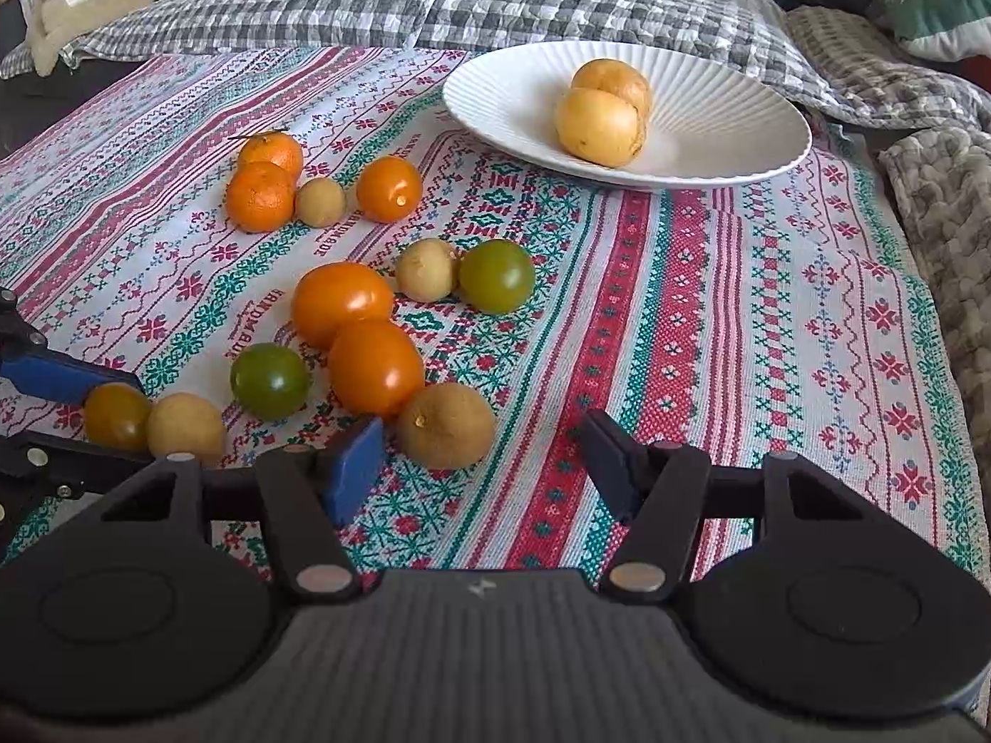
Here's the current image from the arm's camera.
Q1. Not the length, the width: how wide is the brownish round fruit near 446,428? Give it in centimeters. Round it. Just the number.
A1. 3

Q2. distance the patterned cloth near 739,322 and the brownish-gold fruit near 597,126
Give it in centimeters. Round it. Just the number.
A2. 12

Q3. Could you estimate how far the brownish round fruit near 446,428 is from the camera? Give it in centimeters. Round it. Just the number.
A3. 15

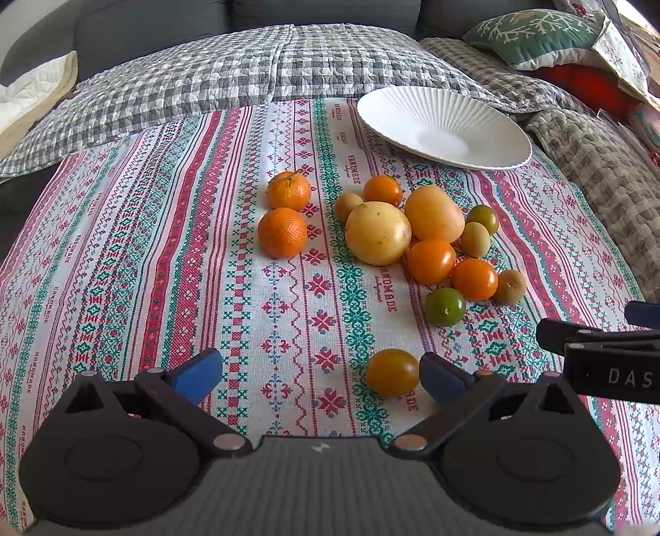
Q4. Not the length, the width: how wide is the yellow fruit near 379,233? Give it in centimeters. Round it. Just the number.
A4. 5

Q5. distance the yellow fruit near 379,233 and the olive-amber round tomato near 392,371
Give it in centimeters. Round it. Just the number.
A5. 10

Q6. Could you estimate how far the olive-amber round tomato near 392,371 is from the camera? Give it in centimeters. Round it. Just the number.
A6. 16

